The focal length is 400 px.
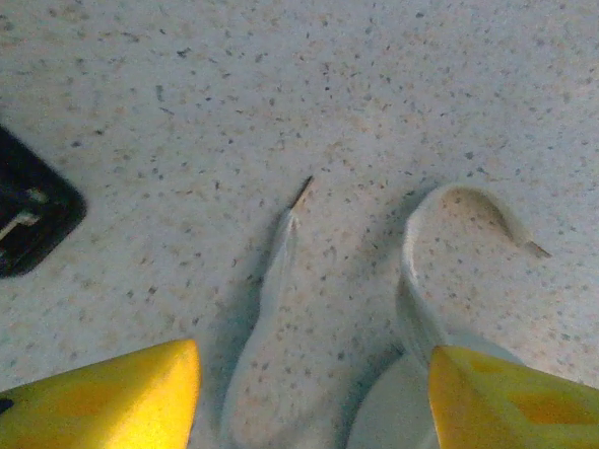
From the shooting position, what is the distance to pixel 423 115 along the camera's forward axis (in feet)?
0.59

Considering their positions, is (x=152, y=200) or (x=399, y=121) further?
(x=399, y=121)

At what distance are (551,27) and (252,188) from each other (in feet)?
0.60

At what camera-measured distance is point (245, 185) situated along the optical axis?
0.16 metres

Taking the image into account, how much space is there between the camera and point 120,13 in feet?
0.48

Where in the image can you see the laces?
(270,283)

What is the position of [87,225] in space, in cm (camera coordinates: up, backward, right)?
(0.0, -14.1, -7.5)

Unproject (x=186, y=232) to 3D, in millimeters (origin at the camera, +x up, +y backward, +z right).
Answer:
(-3, -150, -43)

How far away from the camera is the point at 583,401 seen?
0.06m

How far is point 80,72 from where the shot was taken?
0.466 ft

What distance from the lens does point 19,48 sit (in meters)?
0.14

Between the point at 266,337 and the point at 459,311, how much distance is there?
0.295ft

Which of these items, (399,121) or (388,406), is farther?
(399,121)

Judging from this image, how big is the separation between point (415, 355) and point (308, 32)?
0.14 metres

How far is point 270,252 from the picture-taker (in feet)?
0.52

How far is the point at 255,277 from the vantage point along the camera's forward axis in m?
0.16

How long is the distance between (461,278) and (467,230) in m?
0.02
